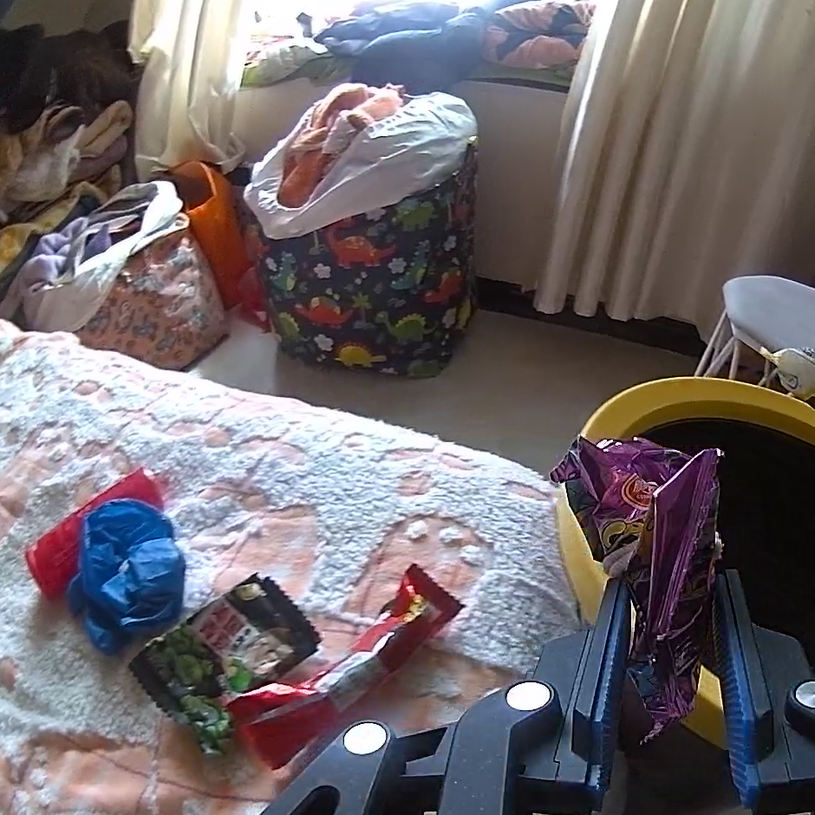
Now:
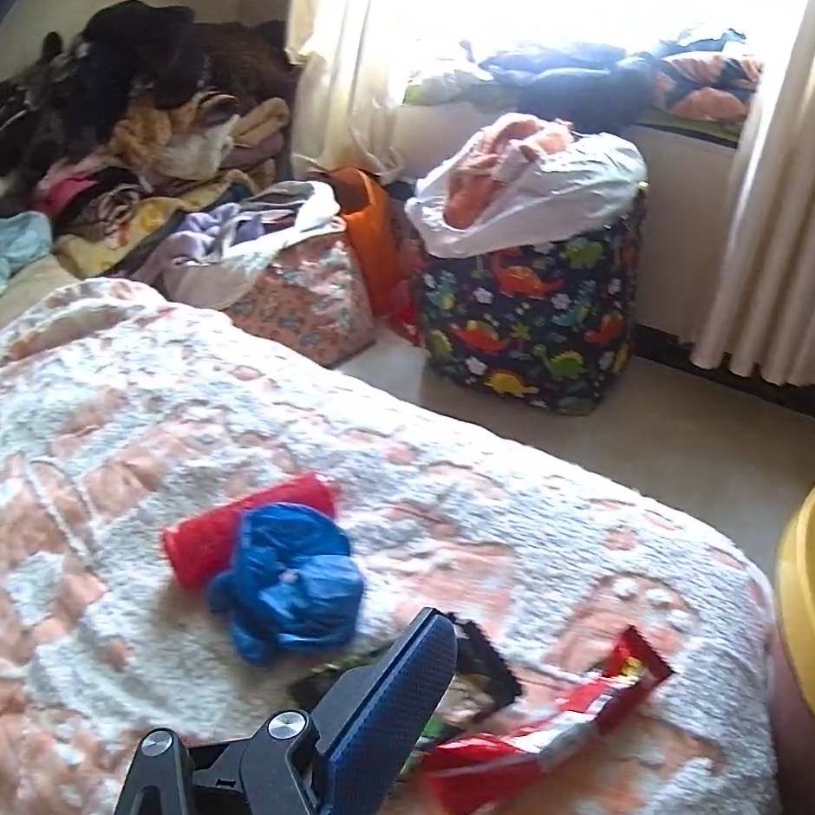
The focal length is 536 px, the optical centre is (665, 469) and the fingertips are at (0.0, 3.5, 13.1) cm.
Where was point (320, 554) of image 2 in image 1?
[147, 540]
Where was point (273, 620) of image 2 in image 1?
[114, 608]
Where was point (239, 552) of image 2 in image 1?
[83, 553]
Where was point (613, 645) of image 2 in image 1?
[401, 585]
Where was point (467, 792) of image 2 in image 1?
[275, 739]
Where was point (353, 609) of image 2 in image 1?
[177, 585]
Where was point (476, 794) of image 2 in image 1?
[283, 740]
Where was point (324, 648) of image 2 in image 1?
[155, 625]
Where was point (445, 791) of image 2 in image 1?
[257, 741]
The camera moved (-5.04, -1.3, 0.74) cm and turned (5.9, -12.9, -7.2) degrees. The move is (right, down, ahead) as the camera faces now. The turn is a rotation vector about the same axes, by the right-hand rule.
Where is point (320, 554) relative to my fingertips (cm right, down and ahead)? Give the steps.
Match in image 1: (147, 540)
Lens distortion: too large to triangulate
Estimated depth ≈ 18.9 cm
Right of the camera ≈ -14.5 cm
Down from the camera ≈ 3.6 cm
From the fingertips = (right, down, depth) − fingertips = (-14.5, 3.6, 18.9) − (0.0, 3.5, 13.1) = (-14.5, 0.1, 5.8) cm
Would the fingertips close on that exact spot? no
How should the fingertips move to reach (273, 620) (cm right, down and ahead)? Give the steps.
Match in image 1: (114, 608)
Lens distortion: too large to triangulate
Estimated depth ≈ 15.8 cm
Right of the camera ≈ -15.0 cm
Down from the camera ≈ 5.8 cm
From the fingertips = (right, down, depth) − fingertips = (-15.0, 5.8, 15.8) − (0.0, 3.5, 13.1) = (-15.0, 2.3, 2.7) cm
Would the fingertips close on that exact spot? no
